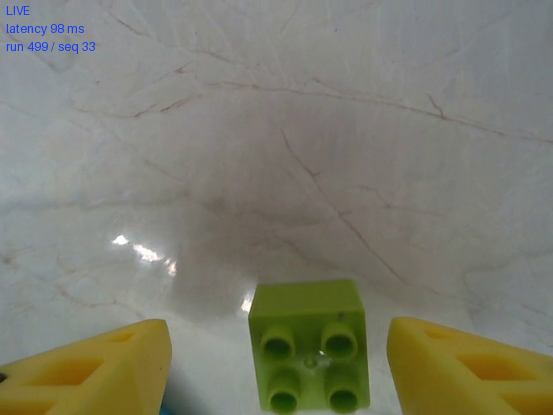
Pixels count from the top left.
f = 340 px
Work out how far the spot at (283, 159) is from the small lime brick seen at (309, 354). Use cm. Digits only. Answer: 5.6
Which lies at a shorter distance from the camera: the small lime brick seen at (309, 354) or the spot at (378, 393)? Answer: small lime brick seen at (309, 354)
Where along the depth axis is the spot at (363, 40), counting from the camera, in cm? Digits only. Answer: 9.3
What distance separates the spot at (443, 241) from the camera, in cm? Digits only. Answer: 10.3
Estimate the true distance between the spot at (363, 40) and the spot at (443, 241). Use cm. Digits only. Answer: 6.3
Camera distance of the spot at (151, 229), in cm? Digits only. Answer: 11.0
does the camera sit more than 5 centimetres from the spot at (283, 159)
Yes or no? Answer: yes
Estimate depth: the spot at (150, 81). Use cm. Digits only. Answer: 10.0
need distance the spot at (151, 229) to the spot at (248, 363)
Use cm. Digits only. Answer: 5.7
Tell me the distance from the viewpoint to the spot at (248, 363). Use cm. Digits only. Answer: 11.7
